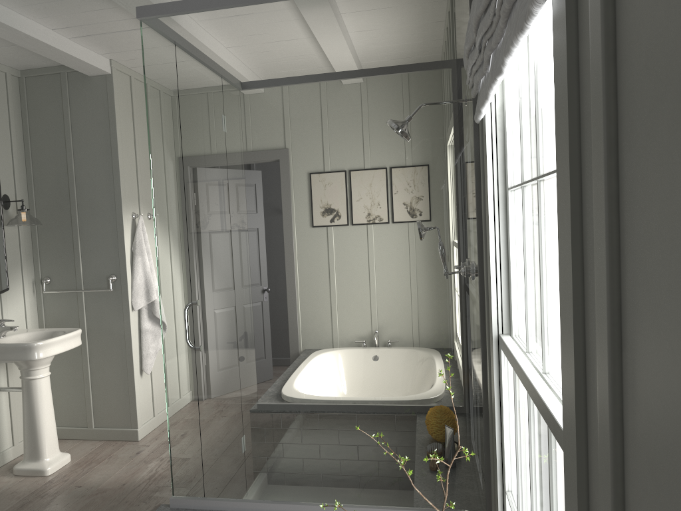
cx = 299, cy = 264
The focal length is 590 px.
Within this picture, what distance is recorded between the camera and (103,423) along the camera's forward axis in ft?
14.5

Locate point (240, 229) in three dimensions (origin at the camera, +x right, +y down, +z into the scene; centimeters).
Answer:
(-22, -13, 216)

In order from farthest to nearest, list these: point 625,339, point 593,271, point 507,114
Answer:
point 507,114 > point 593,271 > point 625,339

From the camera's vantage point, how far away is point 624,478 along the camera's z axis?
0.63 m

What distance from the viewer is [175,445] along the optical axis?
2275mm

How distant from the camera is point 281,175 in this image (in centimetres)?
211

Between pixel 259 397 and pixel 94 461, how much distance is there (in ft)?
7.78

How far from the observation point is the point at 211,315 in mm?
2205

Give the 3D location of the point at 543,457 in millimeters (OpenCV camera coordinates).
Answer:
(479, 378, 1153)

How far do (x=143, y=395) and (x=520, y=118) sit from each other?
376cm

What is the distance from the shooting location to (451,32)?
6.42 feet

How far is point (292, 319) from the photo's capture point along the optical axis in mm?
2142

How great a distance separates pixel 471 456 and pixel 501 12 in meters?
1.51

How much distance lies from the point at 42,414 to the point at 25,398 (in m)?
0.15

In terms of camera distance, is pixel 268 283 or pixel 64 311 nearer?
pixel 268 283

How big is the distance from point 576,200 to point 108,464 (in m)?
3.87

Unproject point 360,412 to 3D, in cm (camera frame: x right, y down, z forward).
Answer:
(22, 53, 211)

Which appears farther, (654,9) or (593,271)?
(593,271)

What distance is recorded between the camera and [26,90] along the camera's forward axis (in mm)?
4359

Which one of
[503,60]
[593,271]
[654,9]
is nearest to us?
[654,9]

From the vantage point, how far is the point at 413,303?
2047mm

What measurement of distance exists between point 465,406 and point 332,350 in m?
0.50

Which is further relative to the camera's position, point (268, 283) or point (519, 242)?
point (268, 283)
